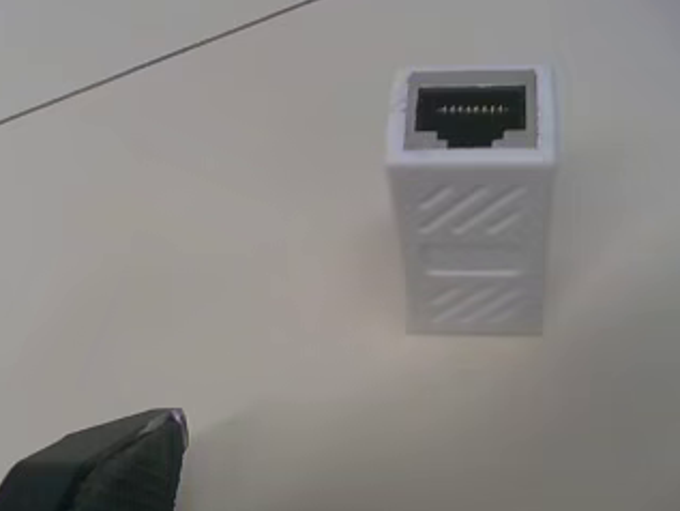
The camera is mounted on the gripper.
**What depth would a depth sensor at the camera report for the spot at pixel (571, 473)?**
Looks like 108mm.

**Point to the white coupler, then give the depth in mm.**
(470, 200), 106mm

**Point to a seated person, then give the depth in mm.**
I don't see the seated person anywhere in the frame.

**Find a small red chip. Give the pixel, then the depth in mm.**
There isn't a small red chip in this view.

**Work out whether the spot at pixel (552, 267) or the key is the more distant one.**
I can't spot any key.

